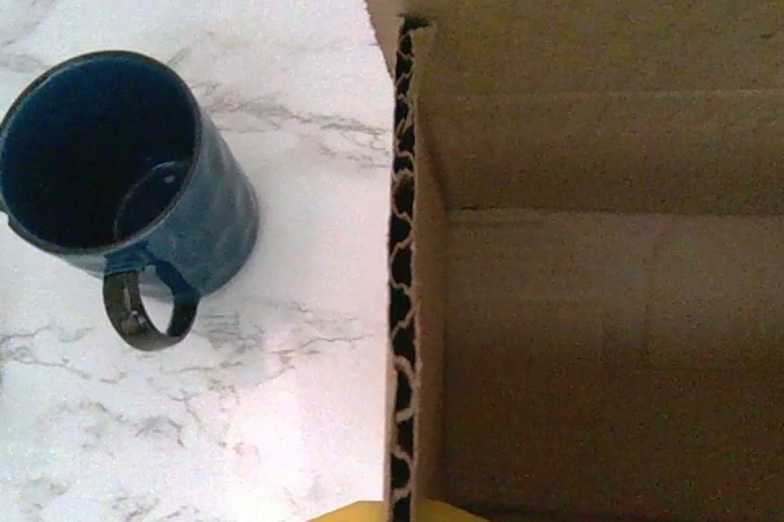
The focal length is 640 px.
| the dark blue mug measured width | 7.8 centimetres |
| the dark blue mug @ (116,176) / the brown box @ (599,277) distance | 24.4 centimetres |
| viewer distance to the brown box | 21.2 centimetres |
